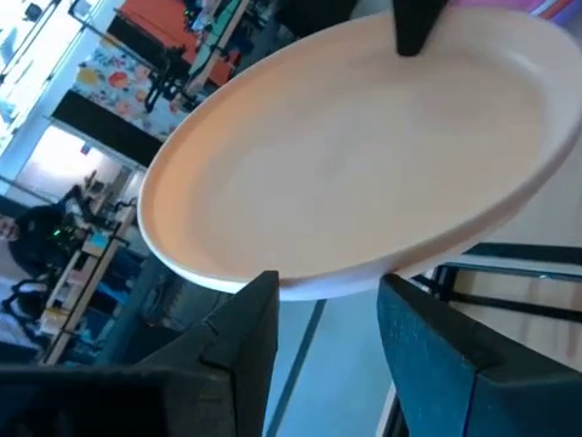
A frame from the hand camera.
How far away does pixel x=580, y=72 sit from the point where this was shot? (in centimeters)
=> About 12.8 cm
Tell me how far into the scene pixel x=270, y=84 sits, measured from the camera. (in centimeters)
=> About 22.5 cm
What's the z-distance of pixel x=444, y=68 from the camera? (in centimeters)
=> About 18.8 cm
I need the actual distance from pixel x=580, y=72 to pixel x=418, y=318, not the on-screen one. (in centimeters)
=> About 11.1 cm
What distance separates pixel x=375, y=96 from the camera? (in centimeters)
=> About 20.5 cm
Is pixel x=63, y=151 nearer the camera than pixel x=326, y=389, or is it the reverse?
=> Pixel x=326, y=389
